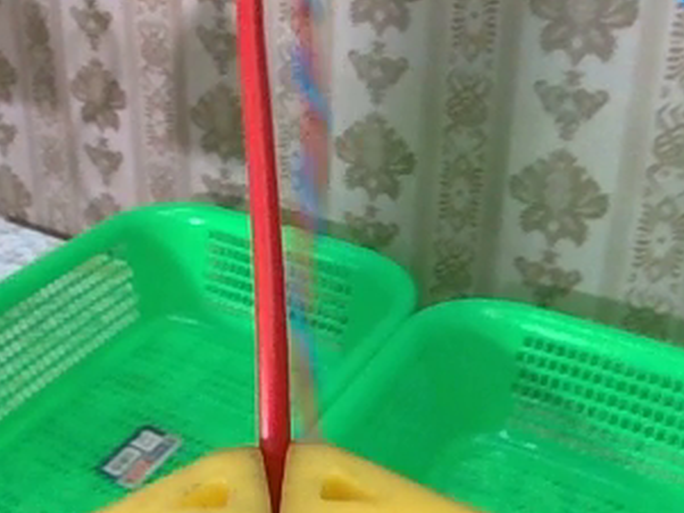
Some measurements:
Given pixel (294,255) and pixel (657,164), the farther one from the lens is pixel (294,255).
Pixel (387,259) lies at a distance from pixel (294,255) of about 8 cm.
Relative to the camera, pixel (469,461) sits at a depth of 63 cm.
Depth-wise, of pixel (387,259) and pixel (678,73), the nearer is pixel (678,73).
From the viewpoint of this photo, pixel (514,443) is 64 cm away.
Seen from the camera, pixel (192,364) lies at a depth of 71 cm.
